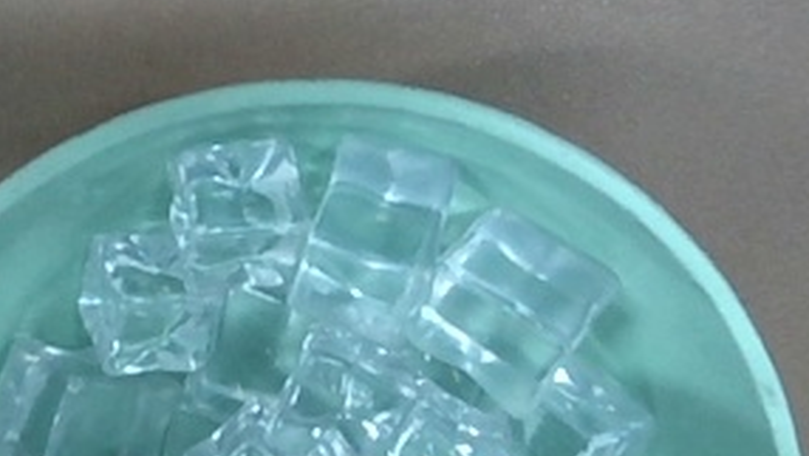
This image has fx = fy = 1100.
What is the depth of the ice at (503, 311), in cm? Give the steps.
Actual size ≈ 2.4 cm
Edge pixels: (465, 366), (555, 239)
Apparent size = sqrt((555 - 465)^2 + (366 - 239)^2) = 156 px
Depth = focal length * actual size / apparent size = 1100 * 2.4 / 156 = 16.9 cm
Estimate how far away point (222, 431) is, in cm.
17.4
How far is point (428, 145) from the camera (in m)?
0.157
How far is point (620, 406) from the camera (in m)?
0.167
